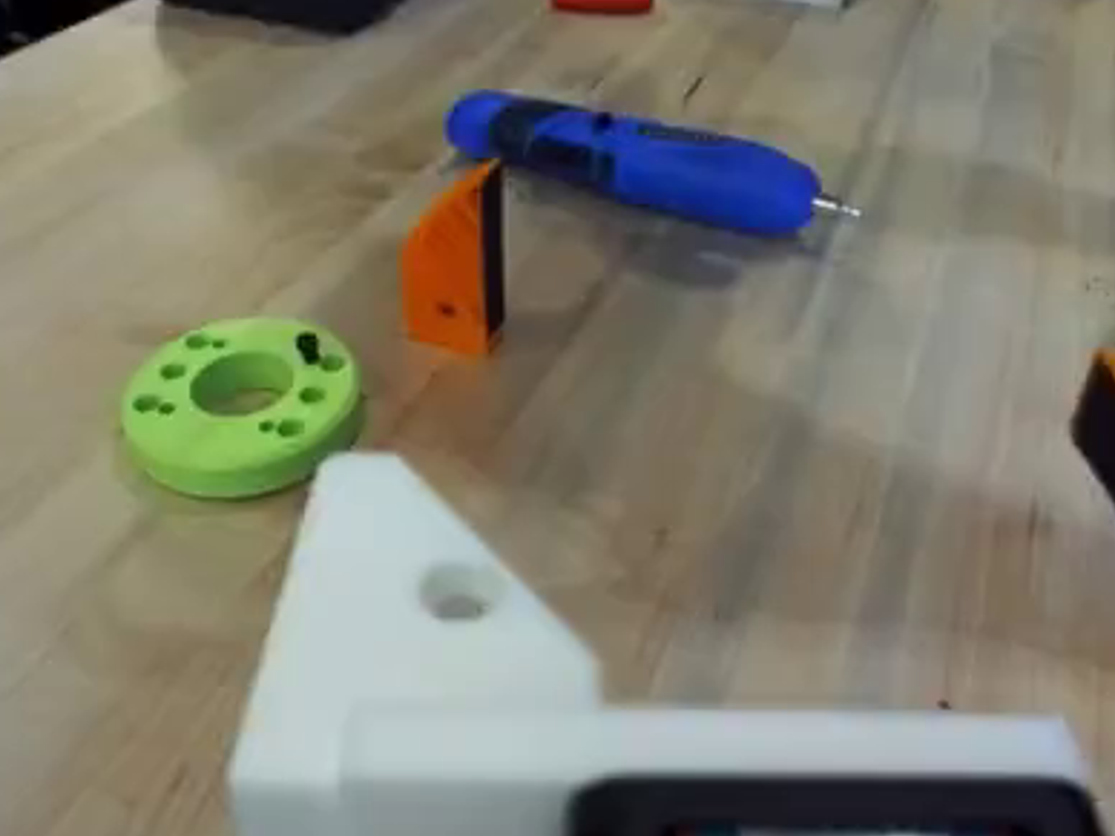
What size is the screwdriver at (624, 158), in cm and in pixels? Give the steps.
Actual span ~ 22.9 cm
Edge pixels: (446, 119), (859, 211)
Span in pixels = sqrt((859 - 446)**2 + (211 - 119)**2) = 423 px
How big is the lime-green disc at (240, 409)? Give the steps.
Actual span ~ 8.8 cm
Edge pixels: (122, 409), (360, 409)
Span in pixels = 360 - 122 = 238 px
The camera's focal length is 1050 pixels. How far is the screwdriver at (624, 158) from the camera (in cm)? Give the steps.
Depth = focal length * actual span / span in pixels = 1050 * 22.9 / 423 = 56.8 cm
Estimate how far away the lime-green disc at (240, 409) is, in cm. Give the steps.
Depth = focal length * actual span / span in pixels = 1050 * 8.8 / 238 = 38.8 cm
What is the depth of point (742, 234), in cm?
54.4
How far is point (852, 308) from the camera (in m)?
0.49
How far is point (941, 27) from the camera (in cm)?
78.8
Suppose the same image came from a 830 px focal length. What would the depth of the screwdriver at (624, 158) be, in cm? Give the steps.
Depth = focal length * actual span / span in pixels = 830 * 22.9 / 423 = 44.9 cm
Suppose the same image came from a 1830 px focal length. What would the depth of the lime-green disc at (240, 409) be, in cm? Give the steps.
Depth = focal length * actual span / span in pixels = 1830 * 8.8 / 238 = 67.7 cm
